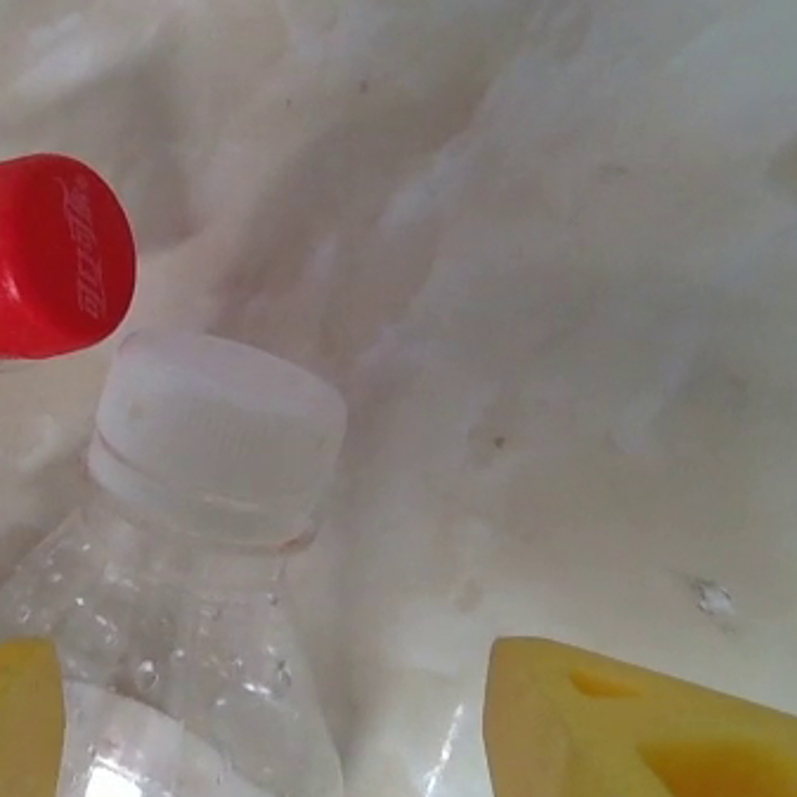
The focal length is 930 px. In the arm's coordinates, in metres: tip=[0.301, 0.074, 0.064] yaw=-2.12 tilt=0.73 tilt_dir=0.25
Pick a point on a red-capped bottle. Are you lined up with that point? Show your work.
Red-capped bottle: pixel (22, 256)
Where the gripper would land if lowered straight down: (468, 577)
Gap right in the image ≈ -0.048 m
Gap up in the image ≈ 0.047 m
Image right, in the arm's axes = (cos(yaw), sin(yaw)) = (cos(-2.12), sin(-2.12)) = (-0.522, -0.853)
Image up, in the arm's axes = (-sin(yaw), cos(yaw)) = (0.853, -0.522)
Move = gap right * image right + gap up * image up = -0.048 * (-0.522, -0.853) + 0.047 * (0.853, -0.522) = (0.065, 0.016) m
Target = tip + move = (0.301, 0.074) + (0.065, 0.016) = (0.366, 0.090) m
Length of the move = sqrt(0.065^2 + 0.016^2) = 0.067 m
Lined up (within 0.02 m)? 0.067 >= 0.02, so no
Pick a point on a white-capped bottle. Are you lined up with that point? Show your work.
White-capped bottle: pixel (218, 445)
Where the gripper would land if lowered straight down: (468, 577)
Gap right in the image ≈ -0.014 m
Gap up in the image ≈ 0.022 m
Image right, in the arm's axes = (cos(yaw), sin(yaw)) = (cos(-2.12), sin(-2.12)) = (-0.522, -0.853)
Image up, in the arm's axes = (-sin(yaw), cos(yaw)) = (0.853, -0.522)
Move = gap right * image right + gap up * image up = -0.014 * (-0.522, -0.853) + 0.022 * (0.853, -0.522) = (0.026, 0.000) m
Target = tip + move = (0.301, 0.074) + (0.026, 0.000) = (0.327, 0.074) m
Length of the move = sqrt(0.026^2 + 0.000^2) = 0.026 m
Lined up (within 0.02 m)? 0.026 >= 0.02, so no
